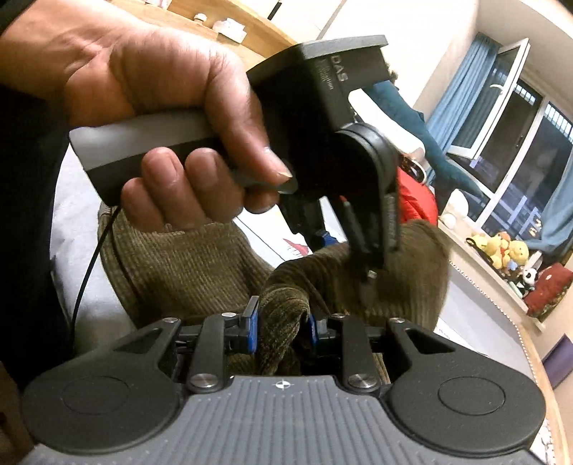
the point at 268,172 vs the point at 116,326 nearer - The point at 268,172.
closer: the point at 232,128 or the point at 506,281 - The point at 232,128.
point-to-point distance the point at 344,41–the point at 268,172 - 8.9 cm.
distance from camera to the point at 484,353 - 58.8 cm.
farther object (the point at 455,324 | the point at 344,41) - The point at 455,324.
